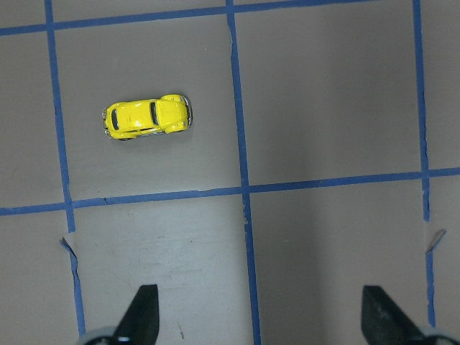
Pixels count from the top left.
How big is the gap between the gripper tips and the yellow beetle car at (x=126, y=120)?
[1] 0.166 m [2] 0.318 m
2
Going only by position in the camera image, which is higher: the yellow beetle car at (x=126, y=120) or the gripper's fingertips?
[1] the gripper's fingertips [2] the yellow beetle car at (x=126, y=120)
2
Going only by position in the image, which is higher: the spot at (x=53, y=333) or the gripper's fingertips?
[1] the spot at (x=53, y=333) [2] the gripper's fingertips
2
